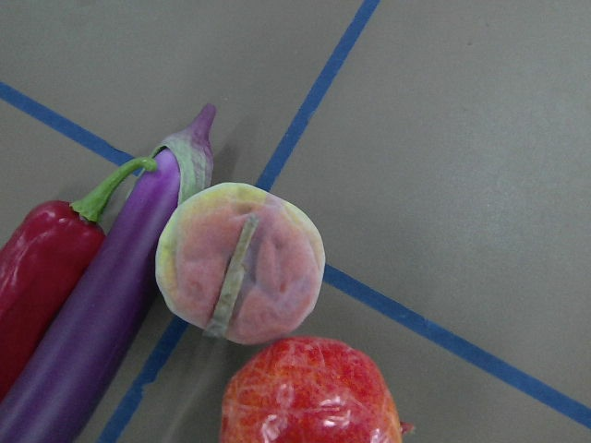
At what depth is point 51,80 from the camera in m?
0.29

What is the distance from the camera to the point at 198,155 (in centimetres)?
23.7

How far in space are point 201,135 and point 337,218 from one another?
0.10m

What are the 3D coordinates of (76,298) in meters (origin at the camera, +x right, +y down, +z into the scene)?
(-0.108, 0.039, 0.209)

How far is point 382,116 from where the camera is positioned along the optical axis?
0.917 ft

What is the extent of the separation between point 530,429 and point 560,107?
20.1 centimetres

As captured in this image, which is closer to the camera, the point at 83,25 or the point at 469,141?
the point at 469,141

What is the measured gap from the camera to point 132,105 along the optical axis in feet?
0.92

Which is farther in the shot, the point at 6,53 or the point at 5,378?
the point at 6,53

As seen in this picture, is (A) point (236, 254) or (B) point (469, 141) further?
(B) point (469, 141)

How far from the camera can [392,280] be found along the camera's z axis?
0.825 ft

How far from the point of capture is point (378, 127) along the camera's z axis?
0.28 m

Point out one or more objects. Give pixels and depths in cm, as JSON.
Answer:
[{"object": "pomegranate", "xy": [310, 397], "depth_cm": 17.3}]

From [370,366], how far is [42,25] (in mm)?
312

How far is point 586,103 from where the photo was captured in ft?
0.93

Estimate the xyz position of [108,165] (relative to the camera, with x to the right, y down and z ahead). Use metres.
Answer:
(-0.118, -0.034, 0.270)

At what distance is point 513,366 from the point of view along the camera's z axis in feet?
0.79

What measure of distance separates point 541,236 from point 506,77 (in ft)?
0.36
